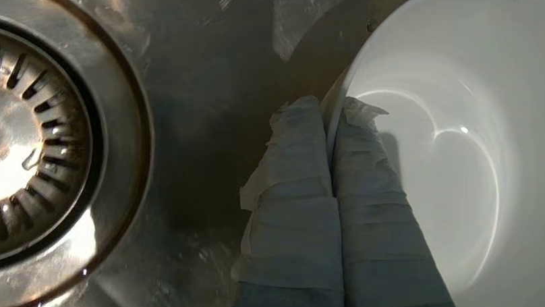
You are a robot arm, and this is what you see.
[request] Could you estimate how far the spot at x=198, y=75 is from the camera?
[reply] 162 millimeters
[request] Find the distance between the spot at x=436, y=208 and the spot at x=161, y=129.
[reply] 115 millimeters
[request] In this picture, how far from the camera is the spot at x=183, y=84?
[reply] 161 millimeters
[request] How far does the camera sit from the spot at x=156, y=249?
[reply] 172 millimeters
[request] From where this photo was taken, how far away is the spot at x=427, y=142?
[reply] 178 millimeters
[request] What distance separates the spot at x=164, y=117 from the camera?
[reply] 161 millimeters
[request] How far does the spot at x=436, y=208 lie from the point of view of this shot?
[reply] 179 millimeters
